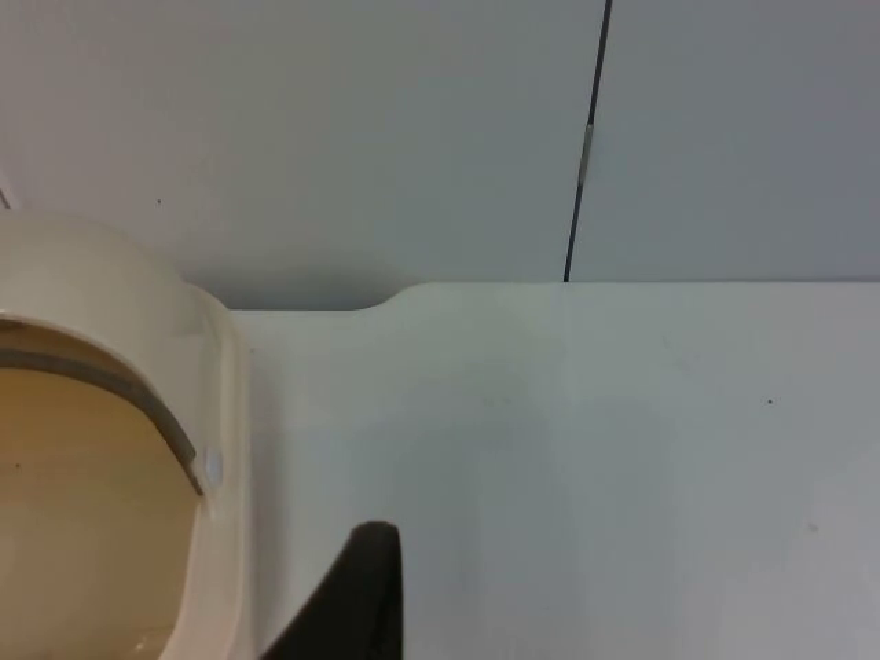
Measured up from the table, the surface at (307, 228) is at 6 cm.
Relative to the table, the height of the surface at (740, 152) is 13 cm.
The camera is 47 cm above the table.
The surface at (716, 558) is 0 cm above the table.
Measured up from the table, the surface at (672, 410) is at 0 cm.
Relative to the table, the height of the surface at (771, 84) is 18 cm.
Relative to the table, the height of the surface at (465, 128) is 15 cm.
